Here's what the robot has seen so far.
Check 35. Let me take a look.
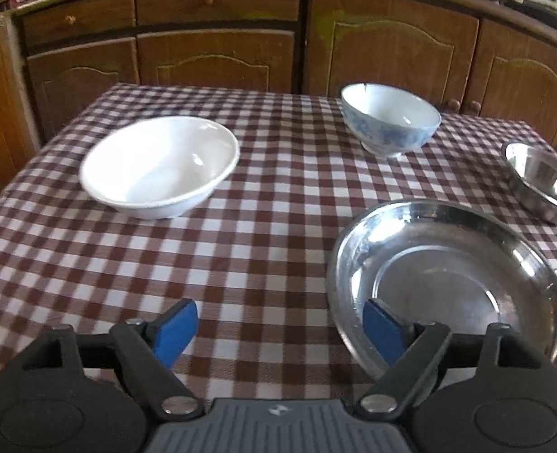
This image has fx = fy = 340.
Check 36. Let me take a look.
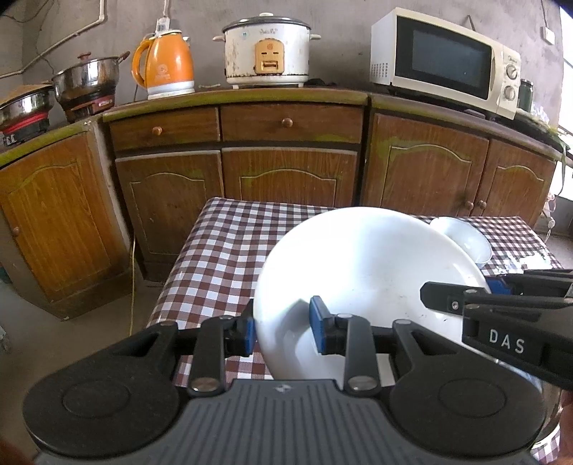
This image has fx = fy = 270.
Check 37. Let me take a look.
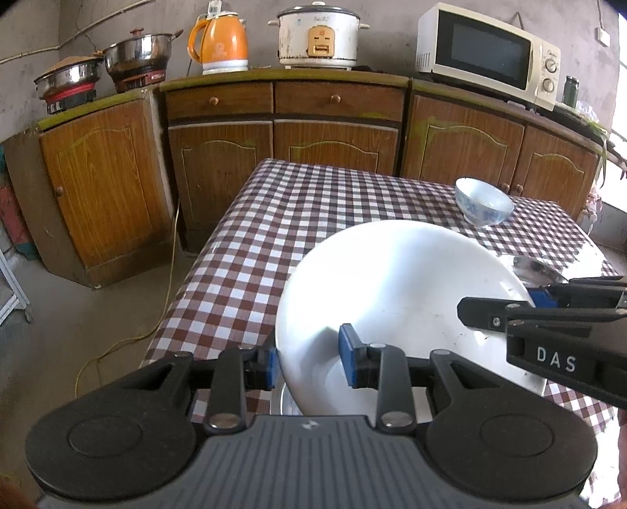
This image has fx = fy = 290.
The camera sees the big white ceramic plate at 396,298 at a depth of 18 centimetres.
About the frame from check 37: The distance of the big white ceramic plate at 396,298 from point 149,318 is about 92 centimetres.
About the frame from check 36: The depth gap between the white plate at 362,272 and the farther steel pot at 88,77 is 42 centimetres.
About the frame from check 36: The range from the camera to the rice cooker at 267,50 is 59 centimetres.
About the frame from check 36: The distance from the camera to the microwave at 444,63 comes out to 52 centimetres.
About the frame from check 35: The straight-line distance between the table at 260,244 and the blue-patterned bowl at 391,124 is 19 centimetres.
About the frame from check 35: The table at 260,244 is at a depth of 29 centimetres.
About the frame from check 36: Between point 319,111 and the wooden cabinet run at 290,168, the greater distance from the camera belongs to the wooden cabinet run at 290,168.
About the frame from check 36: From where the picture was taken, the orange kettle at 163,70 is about 62 centimetres away.
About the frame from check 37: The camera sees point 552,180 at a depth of 70 centimetres.
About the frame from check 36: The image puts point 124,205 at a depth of 81 centimetres.
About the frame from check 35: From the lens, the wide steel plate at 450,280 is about 26 centimetres away.
